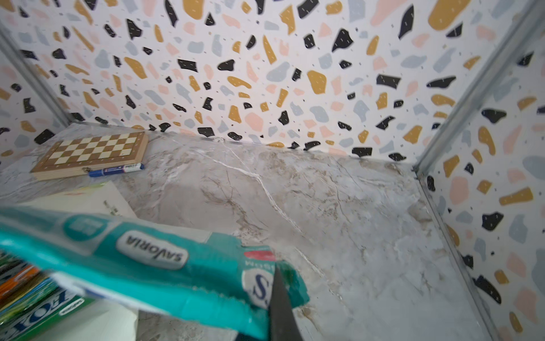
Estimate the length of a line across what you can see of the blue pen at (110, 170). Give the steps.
True size ≈ 13.8 cm
Edges: (88, 174), (143, 166)
Apparent size = √((143 - 88)² + (174 - 166)²) = 56 px
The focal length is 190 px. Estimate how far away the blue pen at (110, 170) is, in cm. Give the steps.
Depth = focal length × true size / apparent size = 190 × 13.8 / 56 = 46.8 cm
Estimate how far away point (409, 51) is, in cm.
39.8
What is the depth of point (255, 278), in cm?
7.5
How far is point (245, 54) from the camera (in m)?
0.46
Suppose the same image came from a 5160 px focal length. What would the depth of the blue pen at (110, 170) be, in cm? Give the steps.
Depth = focal length × true size / apparent size = 5160 × 13.8 / 56 = 1271.6 cm
